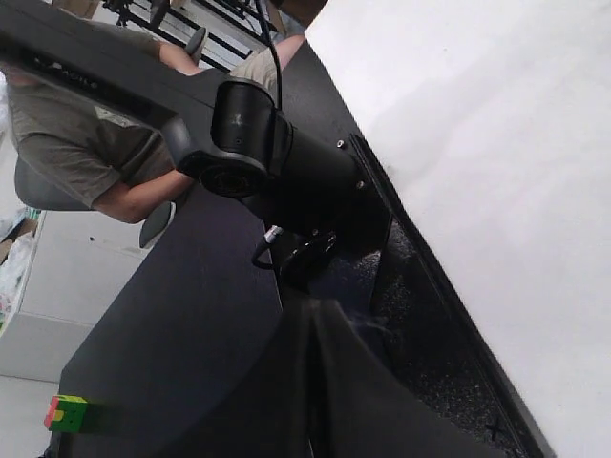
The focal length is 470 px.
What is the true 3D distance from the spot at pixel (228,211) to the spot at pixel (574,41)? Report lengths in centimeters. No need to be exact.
48
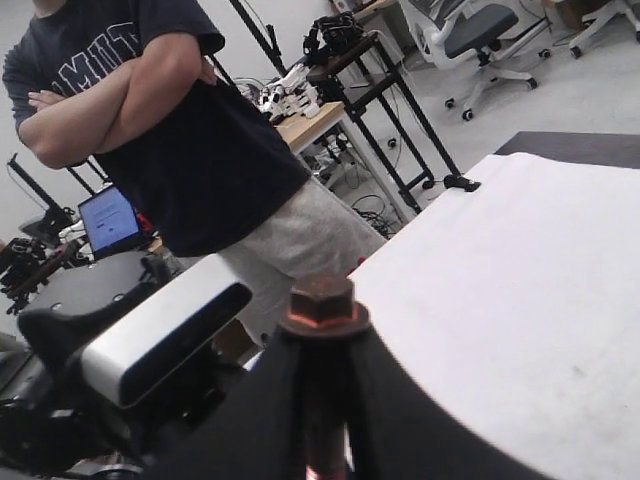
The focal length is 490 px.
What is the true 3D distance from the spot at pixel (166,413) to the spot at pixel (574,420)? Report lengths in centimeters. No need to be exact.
32
